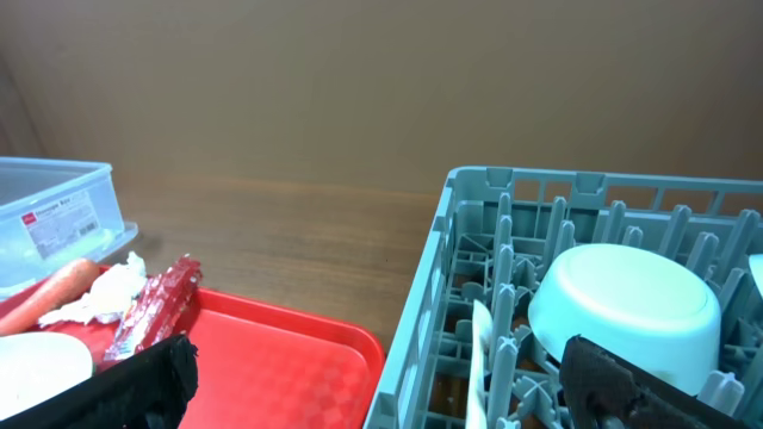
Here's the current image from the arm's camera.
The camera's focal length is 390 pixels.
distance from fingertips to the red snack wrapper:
13.0 inches
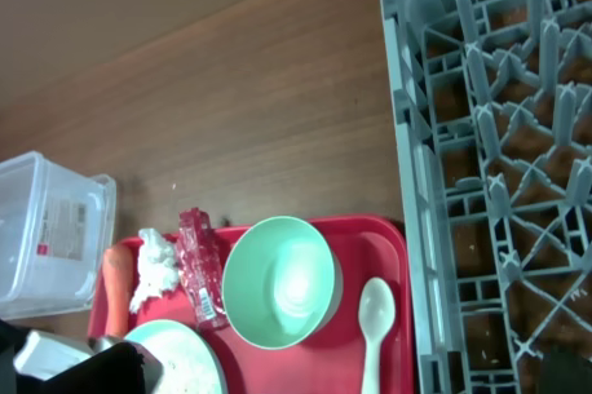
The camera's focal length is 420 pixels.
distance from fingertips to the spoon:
11.3 inches
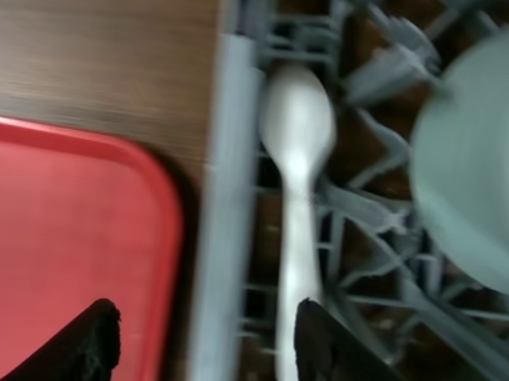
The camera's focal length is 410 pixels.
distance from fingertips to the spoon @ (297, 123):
5.0 inches
